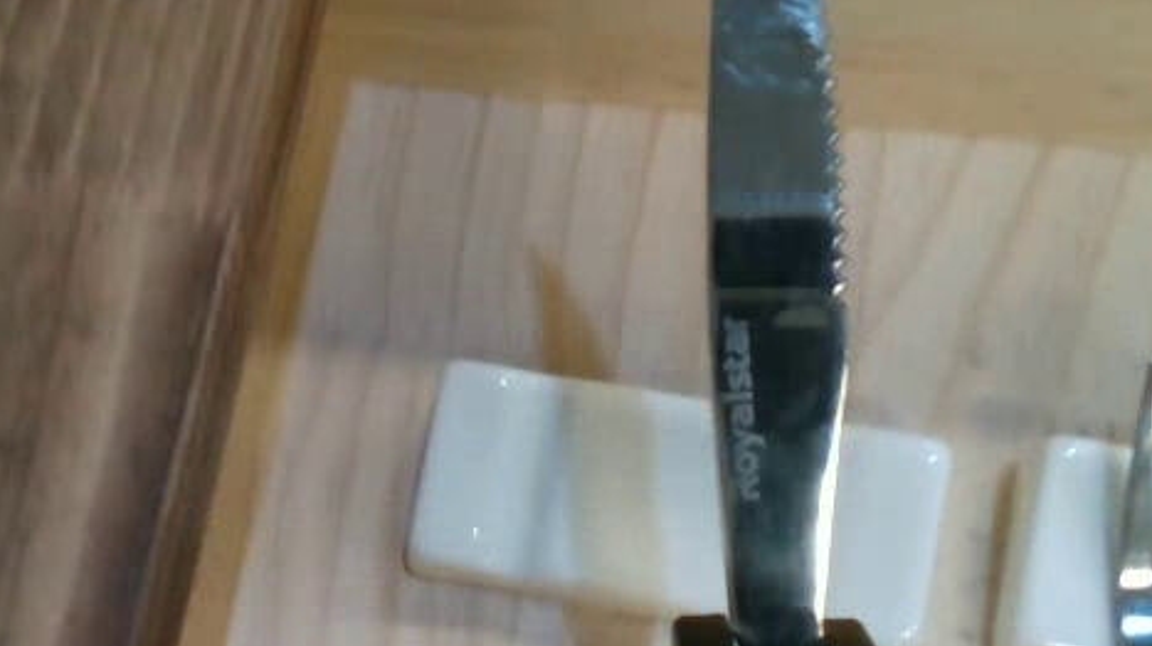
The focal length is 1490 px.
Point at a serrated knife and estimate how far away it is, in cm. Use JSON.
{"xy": [780, 336], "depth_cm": 15.9}
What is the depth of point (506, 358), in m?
0.327
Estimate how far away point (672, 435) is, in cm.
29.9
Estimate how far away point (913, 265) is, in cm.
32.1
